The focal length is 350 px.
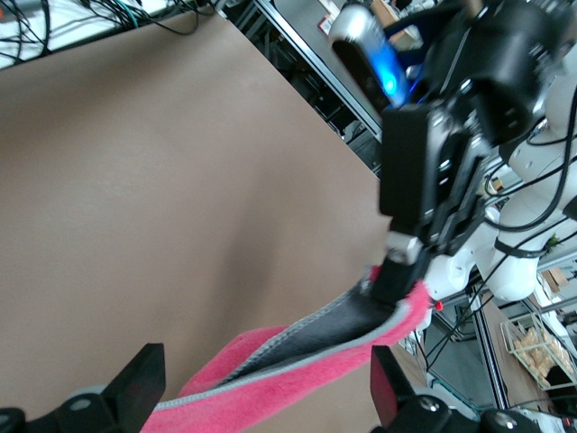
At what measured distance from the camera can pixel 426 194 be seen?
6.68 inches

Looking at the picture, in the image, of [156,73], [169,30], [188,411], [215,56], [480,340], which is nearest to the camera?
[188,411]

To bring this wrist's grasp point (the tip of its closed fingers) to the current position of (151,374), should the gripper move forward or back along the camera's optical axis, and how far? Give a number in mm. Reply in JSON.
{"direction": "back", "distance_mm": 27}

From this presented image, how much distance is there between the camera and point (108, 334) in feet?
1.606

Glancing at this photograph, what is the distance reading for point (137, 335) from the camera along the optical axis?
1.694ft

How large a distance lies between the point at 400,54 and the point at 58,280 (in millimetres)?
510

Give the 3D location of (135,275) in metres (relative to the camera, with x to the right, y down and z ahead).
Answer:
(-0.251, 0.089, 0.562)

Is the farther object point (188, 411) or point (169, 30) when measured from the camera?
point (169, 30)

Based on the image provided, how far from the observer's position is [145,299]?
554mm

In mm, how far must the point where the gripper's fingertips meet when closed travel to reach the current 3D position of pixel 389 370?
60

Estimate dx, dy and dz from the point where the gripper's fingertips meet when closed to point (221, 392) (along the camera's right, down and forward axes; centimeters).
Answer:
(-3.0, 3.8, 3.8)

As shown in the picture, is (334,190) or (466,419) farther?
(334,190)

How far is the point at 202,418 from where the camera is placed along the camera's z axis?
8.02 inches

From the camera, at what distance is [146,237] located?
0.612 metres

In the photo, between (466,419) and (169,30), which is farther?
(169,30)

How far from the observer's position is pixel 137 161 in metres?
0.684

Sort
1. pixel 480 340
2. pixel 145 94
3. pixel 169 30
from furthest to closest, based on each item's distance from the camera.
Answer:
1. pixel 480 340
2. pixel 169 30
3. pixel 145 94

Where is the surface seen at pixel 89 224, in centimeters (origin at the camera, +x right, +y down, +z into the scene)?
(-32.1, 0.6, 55.2)

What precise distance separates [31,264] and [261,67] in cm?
111.9

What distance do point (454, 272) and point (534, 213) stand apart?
0.981ft

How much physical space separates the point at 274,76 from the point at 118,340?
1188 millimetres

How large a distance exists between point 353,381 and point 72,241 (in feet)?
2.108

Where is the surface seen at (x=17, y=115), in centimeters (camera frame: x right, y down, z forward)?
(-44.1, -16.9, 55.9)

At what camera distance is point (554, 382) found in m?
1.649

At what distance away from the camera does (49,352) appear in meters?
0.432

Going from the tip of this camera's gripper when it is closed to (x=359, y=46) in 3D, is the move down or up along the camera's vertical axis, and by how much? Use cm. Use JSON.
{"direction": "up", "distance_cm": 14.7}

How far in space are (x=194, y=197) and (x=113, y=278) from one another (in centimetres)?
26.1
